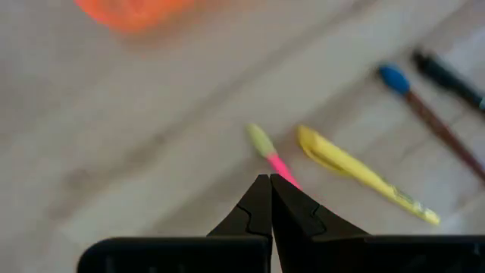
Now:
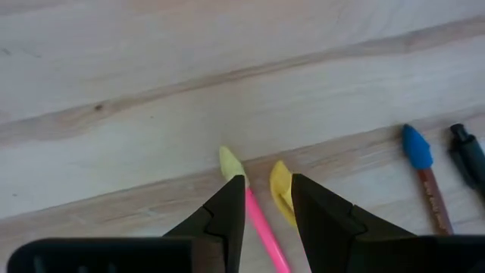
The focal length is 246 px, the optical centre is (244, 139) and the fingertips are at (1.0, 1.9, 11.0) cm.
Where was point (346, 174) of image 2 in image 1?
[353, 118]
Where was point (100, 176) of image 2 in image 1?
[167, 190]
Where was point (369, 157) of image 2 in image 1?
[365, 98]
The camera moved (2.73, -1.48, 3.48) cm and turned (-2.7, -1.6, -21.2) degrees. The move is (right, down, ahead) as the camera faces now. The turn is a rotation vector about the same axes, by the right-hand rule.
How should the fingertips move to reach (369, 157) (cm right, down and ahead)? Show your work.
In image 1: (365, 98)
Lens distortion: small
Without the rotation = (365, 98) rotated by (2.7, 1.6, 21.2) degrees = (383, 134)
Shift in y = 134 - 157 = -23 px
Pixels from centre = 134 - 139 = -5 px
Depth = (focal length * move down - pixels from centre * move ahead) / shift = (246 * (-1.48) - (-5) * 3.48) / (-23) = (-364.08 - (-17.4)) / (-23) = -346.68 / (-23) = 15.1 cm
Right of the camera = (x - centre x) * depth / focal length = (369 - 244) * 15.1 / 246 = 7.7 cm
Down from the camera = (y - centre y) * depth / focal length = (157 - 139) * 15.1 / 246 = 1.1 cm
From the fingertips = (right, down, depth) - fingertips = (7.7, 1.1, 15.1) - (1.0, 1.9, 11.0) = (6.7, -0.8, 4.1) cm
Between the fingers? no
